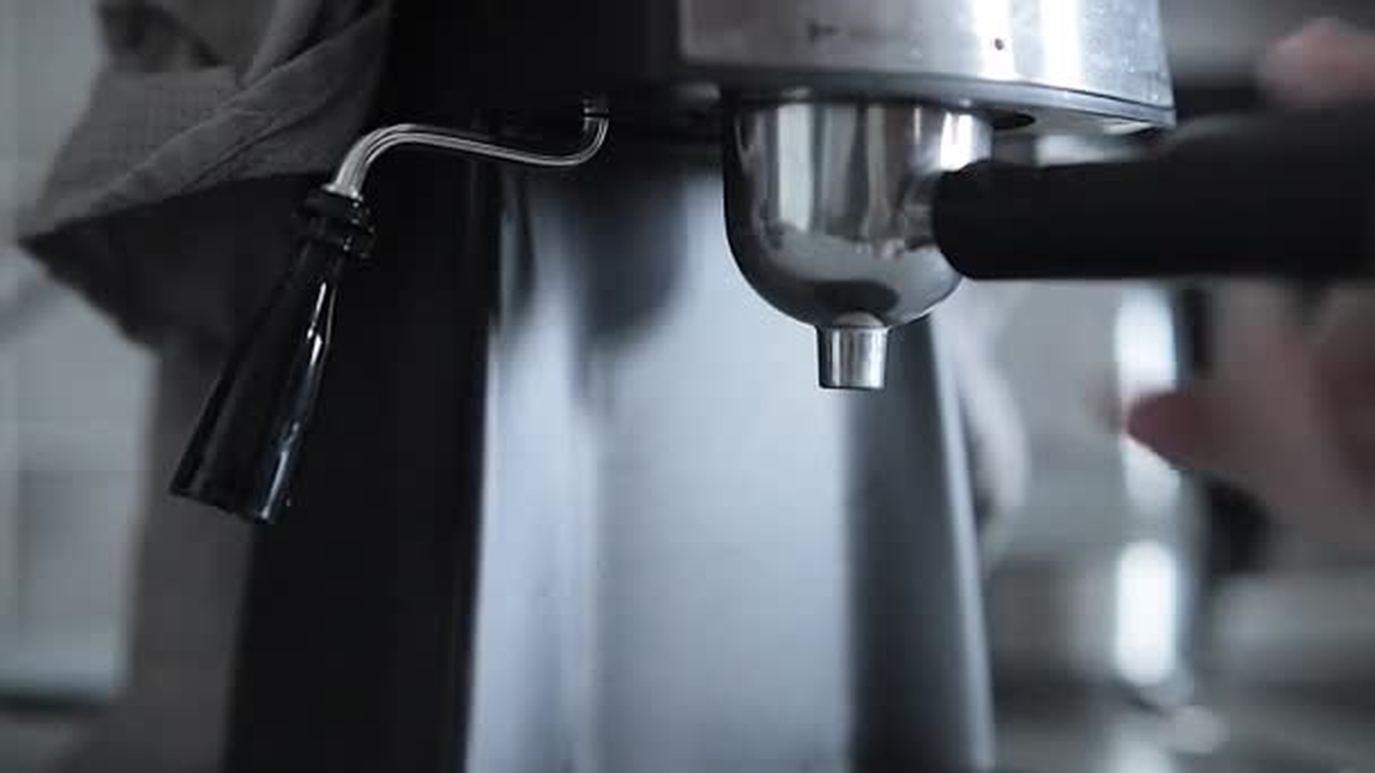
| depth to the portafilter spout | 62 centimetres |
| farther of pixel 869,428 and the chrome steam wand pipe @ 304,328 | pixel 869,428 |
| pixel 582,534 range from camera | 70 centimetres |
| pixel 392,270 depth | 72 centimetres |
